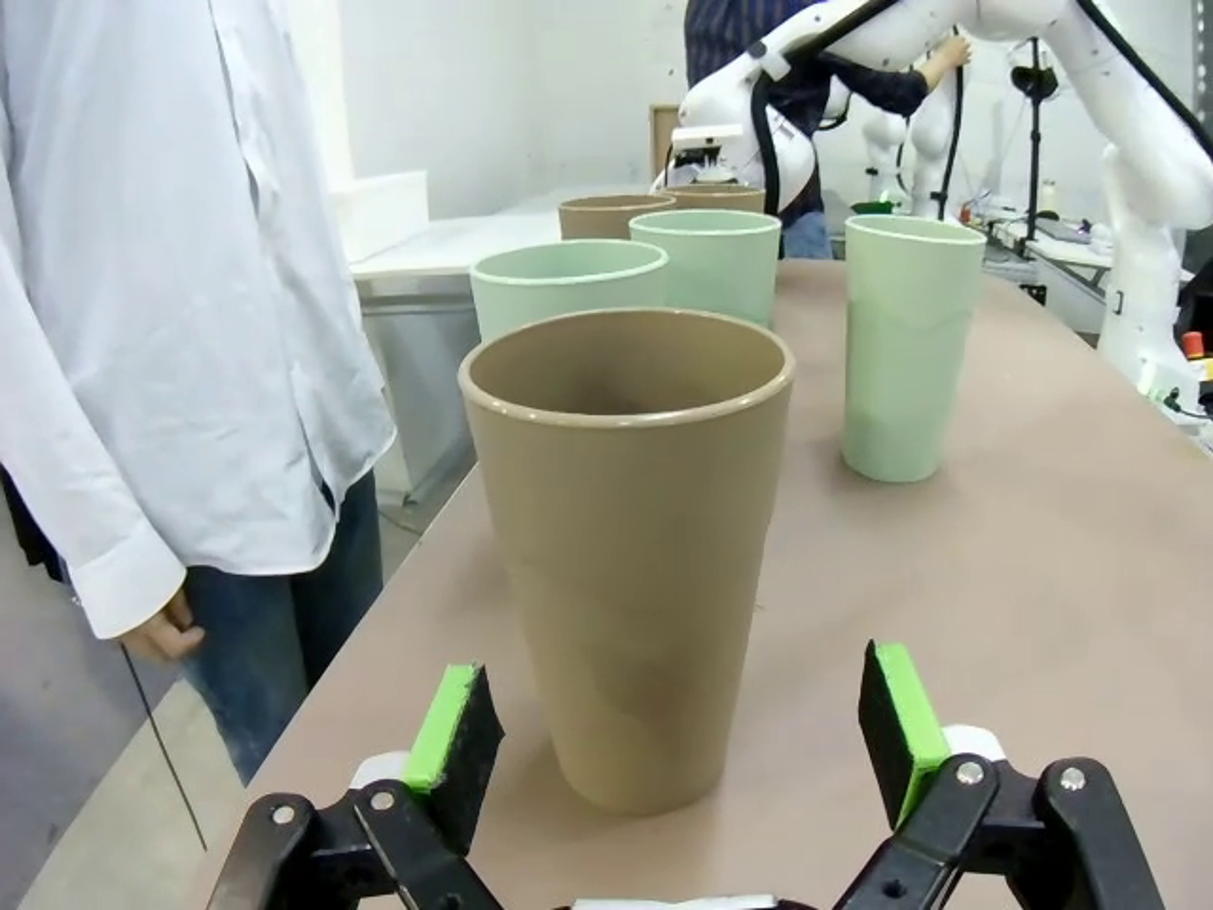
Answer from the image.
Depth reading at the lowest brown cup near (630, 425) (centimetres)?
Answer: around 13.7 cm
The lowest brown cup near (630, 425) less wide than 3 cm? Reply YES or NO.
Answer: NO
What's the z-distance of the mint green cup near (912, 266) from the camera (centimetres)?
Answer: around 34.1 cm
